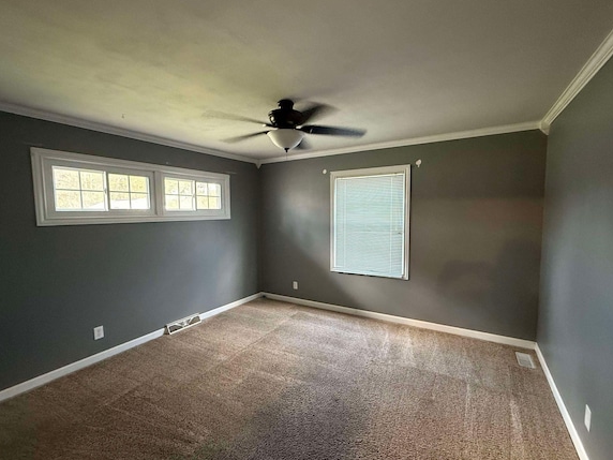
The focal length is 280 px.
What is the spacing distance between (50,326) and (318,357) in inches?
99.7

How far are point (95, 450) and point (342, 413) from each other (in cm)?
165

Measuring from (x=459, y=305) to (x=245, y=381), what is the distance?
2576 millimetres

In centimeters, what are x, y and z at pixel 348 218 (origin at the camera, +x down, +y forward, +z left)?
(-17, 411, -63)

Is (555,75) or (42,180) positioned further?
(42,180)

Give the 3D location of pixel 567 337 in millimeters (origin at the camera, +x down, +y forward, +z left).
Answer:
(792, 1985, -1928)

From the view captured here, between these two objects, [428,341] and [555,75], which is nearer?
[555,75]

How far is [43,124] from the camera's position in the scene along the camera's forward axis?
262 cm

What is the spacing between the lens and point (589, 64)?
1637mm

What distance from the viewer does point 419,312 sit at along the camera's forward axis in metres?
3.61

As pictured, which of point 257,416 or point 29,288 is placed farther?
point 29,288

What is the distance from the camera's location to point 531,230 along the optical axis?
2.90 meters

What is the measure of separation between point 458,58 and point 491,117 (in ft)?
4.63

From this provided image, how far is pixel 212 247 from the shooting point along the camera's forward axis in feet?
13.8

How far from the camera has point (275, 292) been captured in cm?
490

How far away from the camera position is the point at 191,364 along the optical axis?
287 centimetres

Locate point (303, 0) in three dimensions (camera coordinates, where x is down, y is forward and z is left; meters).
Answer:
(-0.97, 1.20, 0.01)

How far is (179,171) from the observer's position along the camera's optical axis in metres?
3.73

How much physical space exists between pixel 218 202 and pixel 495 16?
150 inches

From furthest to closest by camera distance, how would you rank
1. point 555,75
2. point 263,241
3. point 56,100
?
1. point 263,241
2. point 56,100
3. point 555,75

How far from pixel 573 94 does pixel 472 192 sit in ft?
4.34

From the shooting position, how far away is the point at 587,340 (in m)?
1.64

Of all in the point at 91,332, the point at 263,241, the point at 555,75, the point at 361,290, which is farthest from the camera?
the point at 263,241
